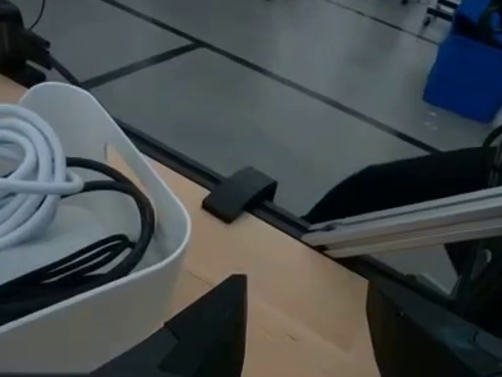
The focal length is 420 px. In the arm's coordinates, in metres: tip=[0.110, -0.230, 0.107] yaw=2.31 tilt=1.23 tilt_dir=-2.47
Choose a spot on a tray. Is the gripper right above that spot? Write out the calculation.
Tray: pixel (144, 183)
Spot straight below the gripper: below the picture
Gap right in the picture ≈ -0.066 m
Gap up in the picture ≈ 0.088 m
Picture right, in the arm's axes = (cos(yaw), sin(yaw)) = (cos(2.31), sin(2.31)) = (-0.674, 0.739)
Picture up, in the arm's axes = (-sin(yaw), cos(yaw)) = (-0.739, -0.674)
Move = gap right * picture right + gap up * picture up = -0.066 * (-0.674, 0.739) + 0.088 * (-0.739, -0.674) = (-0.021, -0.108) m
Target = tip + move = (0.110, -0.230) + (-0.021, -0.108) = (0.089, -0.338) m
Distance to move = sqrt((-0.021)^2 + (-0.108)^2) = 0.110 m
Lined up (within 0.02 m)? 0.110 >= 0.02, so no
